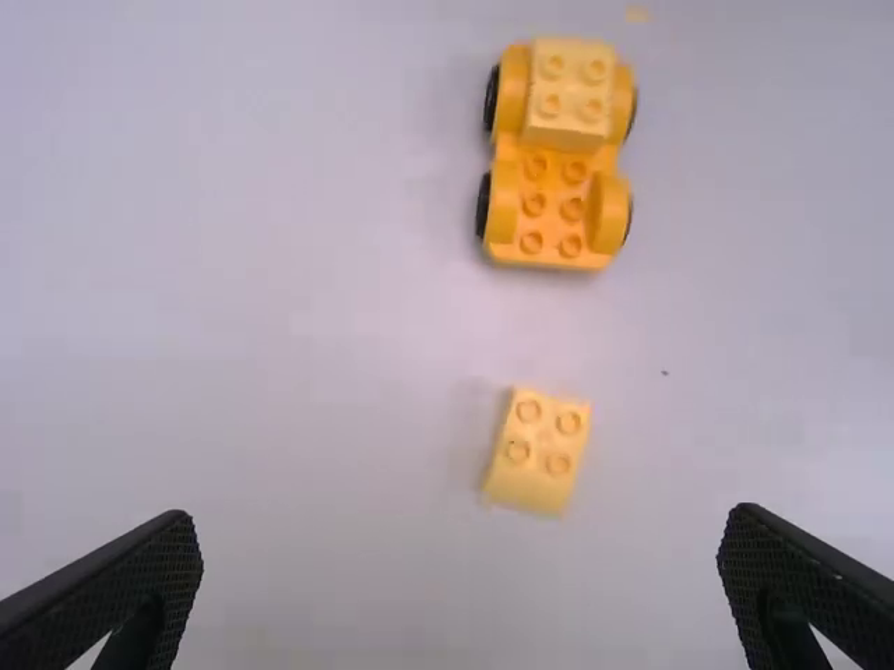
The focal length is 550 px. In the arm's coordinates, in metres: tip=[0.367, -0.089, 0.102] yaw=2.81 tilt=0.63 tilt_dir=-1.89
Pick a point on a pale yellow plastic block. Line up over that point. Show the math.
Pale yellow plastic block: pixel (569, 92)
Where the gripper would land: (464, 480)
Gap right in the image: about 0.042 m
Gap up in the image: about 0.146 m
Image right, in the arm's axes = (cos(yaw), sin(yaw)) = (cos(2.81), sin(2.81)) = (-0.946, 0.326)
Image up, in the arm's axes = (-sin(yaw), cos(yaw)) = (-0.326, -0.946)
Move = gap right * image right + gap up * image up = 0.042 * (-0.946, 0.326) + 0.146 * (-0.326, -0.946) = (-0.087, -0.124) m
Goal = tip + move = (0.367, -0.089) + (-0.087, -0.124) = (0.280, -0.213) m
Distance to move = sqrt((-0.087)^2 + (-0.124)^2) = 0.151 m
Lined up before the move (within 0.02 m)? 0.151 >= 0.02, so no
